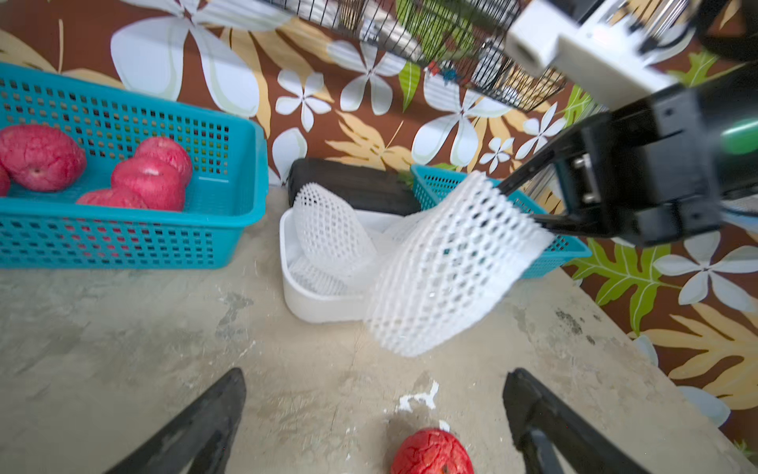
(1) Teleop here — fingers closer to the white tray at pixel column 317, row 308 or the teal basket at pixel column 101, row 241?
Solution: The white tray
